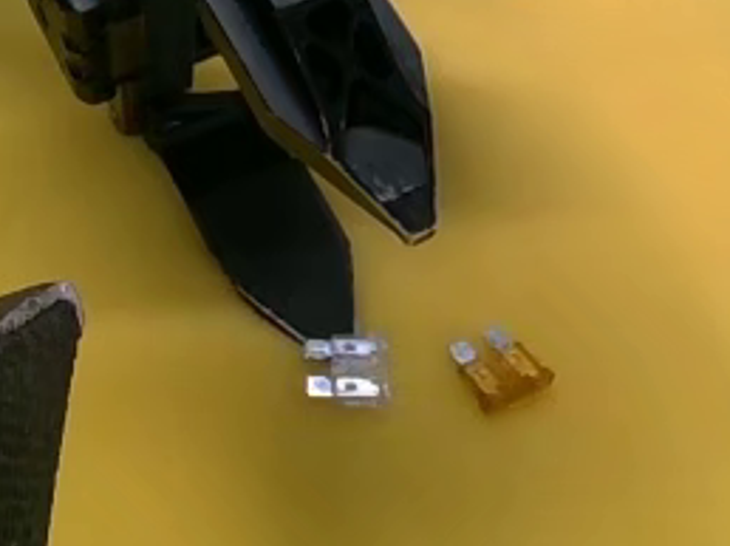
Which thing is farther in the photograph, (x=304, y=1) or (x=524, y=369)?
(x=524, y=369)

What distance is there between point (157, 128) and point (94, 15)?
0.053 meters

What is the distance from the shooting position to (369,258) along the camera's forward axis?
0.846 feet

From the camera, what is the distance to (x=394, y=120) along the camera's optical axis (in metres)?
0.186

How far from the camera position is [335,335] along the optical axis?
0.240 metres

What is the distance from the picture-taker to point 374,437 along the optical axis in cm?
22.8

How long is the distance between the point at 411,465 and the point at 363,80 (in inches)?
3.26

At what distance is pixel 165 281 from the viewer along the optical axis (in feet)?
0.788

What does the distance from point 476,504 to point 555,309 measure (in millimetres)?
56

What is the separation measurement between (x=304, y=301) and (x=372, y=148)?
67 millimetres

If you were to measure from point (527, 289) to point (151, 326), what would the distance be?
87 millimetres

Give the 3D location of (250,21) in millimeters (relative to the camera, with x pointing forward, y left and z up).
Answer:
(187, 19, 42)

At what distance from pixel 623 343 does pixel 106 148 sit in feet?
0.419

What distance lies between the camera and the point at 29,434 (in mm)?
90

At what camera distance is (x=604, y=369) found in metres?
0.253

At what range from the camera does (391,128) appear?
0.185 m

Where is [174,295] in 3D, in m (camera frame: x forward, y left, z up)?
(0.239, 0.041, -0.005)

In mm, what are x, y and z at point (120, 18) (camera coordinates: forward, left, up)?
(207, 46, 47)

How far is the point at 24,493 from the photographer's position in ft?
0.292
